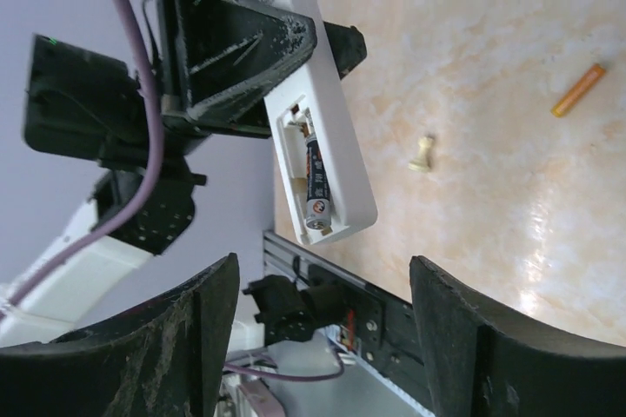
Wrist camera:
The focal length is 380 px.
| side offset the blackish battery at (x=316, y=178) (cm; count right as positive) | -0.3 |
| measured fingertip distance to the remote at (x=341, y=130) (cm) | 5.5 |
